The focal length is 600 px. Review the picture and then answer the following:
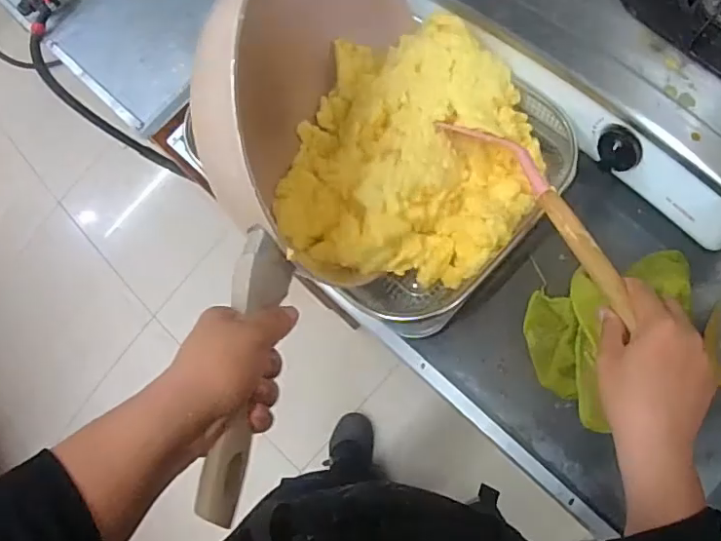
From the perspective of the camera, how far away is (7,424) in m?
1.493

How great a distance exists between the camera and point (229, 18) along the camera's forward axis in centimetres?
35.9

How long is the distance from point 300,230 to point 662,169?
337mm

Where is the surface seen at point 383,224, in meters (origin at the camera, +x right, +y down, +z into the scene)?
(0.019, -0.039, 0.505)

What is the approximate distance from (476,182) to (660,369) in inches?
10.58

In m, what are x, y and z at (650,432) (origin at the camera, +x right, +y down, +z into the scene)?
(0.184, 0.100, 0.339)

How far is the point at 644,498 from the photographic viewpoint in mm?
335

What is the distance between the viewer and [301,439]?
1444 mm

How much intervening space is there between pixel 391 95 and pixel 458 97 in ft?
0.200

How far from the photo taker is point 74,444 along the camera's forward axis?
0.927 feet

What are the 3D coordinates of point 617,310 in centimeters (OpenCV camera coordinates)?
(18.7, 2.6, 41.0)

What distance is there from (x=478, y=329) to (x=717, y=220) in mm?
254

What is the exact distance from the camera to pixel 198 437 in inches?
12.52

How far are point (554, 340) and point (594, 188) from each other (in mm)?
169

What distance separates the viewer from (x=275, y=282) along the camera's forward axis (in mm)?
409

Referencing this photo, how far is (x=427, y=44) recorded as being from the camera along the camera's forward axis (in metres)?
0.539

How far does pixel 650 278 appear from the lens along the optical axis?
1.595 feet
